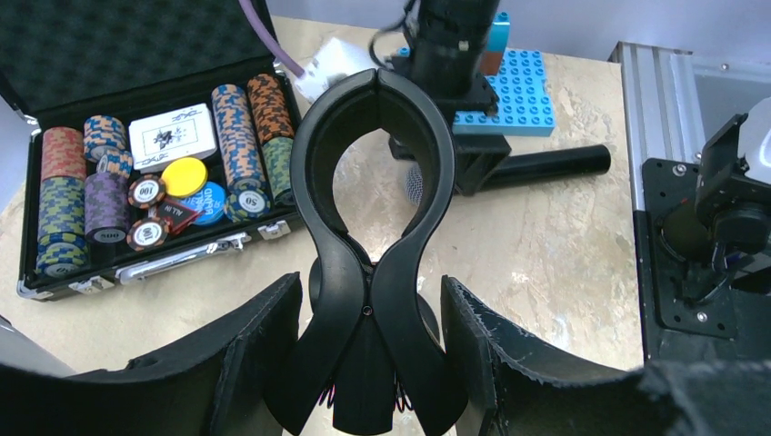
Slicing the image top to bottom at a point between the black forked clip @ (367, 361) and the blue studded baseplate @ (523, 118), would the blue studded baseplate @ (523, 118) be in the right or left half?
Right

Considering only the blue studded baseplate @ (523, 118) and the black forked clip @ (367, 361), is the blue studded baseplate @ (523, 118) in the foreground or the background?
The background

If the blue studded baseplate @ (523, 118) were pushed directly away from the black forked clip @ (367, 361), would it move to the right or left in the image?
Right

